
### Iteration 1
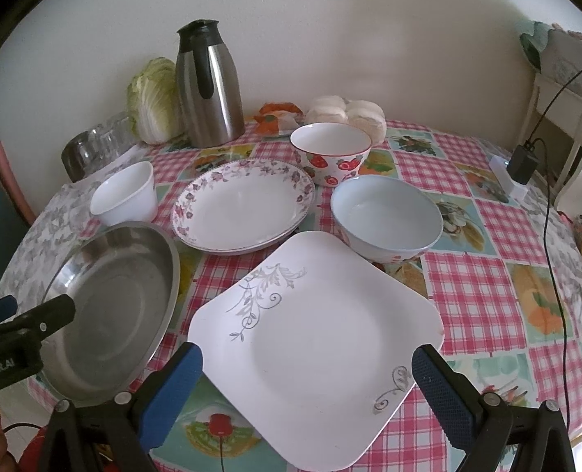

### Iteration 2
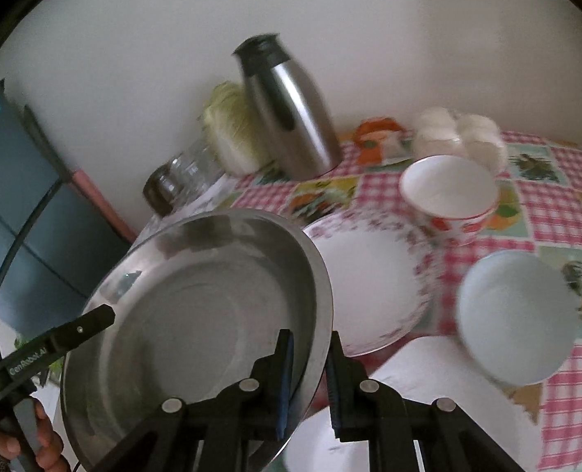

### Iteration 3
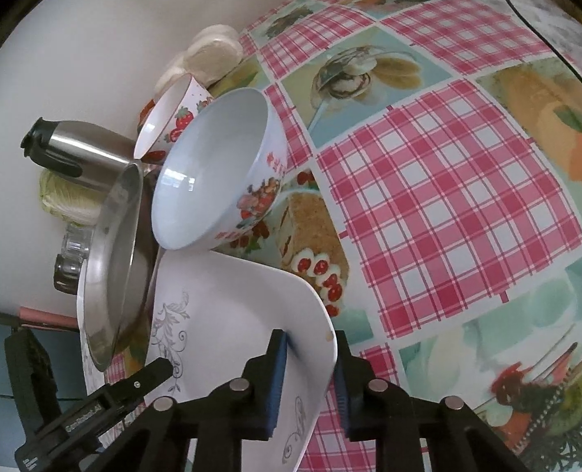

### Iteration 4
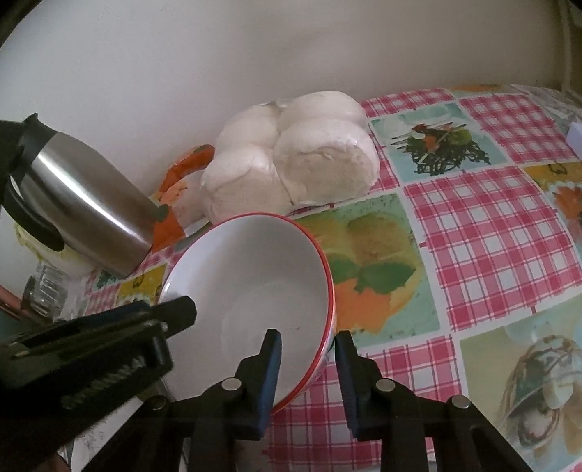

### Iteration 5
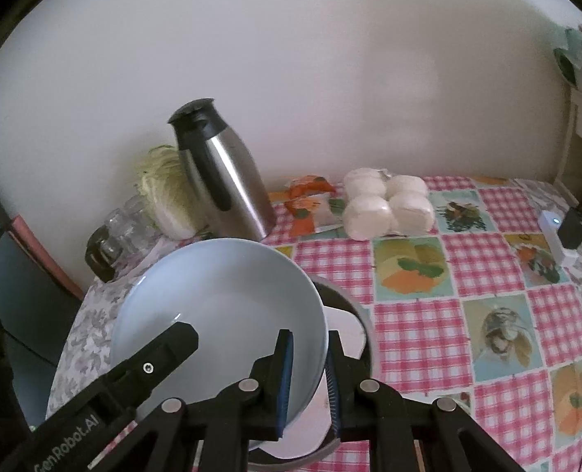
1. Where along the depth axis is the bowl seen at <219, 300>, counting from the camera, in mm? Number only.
149
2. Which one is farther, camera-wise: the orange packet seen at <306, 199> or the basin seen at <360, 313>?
orange packet
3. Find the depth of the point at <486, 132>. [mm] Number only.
403
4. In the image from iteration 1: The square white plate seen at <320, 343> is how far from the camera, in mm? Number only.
193
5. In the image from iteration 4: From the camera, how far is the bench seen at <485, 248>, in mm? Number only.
134
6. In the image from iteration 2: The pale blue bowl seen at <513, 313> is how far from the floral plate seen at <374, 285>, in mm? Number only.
145
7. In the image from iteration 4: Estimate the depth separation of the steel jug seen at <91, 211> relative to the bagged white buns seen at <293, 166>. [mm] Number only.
62
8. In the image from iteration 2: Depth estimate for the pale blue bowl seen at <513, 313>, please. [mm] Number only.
142
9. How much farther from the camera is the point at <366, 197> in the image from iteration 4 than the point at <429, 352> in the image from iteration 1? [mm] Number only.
120
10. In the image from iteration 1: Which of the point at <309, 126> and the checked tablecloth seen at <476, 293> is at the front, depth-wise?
checked tablecloth seen at <476, 293>
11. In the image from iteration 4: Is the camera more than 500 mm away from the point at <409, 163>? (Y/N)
N.
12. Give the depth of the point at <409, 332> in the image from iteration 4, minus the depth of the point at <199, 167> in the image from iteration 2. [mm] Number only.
-444
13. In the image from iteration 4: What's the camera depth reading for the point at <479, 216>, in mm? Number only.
148
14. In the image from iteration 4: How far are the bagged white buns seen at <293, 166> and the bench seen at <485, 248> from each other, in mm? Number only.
146
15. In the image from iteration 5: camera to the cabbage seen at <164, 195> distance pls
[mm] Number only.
438
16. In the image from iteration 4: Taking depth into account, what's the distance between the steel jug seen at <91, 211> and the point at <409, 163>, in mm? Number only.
350
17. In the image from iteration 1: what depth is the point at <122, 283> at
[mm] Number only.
257
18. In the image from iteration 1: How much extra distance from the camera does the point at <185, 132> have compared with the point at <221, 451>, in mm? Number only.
430
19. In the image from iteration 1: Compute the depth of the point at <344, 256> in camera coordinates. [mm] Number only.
231
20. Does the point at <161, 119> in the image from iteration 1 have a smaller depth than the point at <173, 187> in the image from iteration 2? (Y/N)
Y.
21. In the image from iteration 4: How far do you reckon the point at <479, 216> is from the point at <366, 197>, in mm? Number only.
93
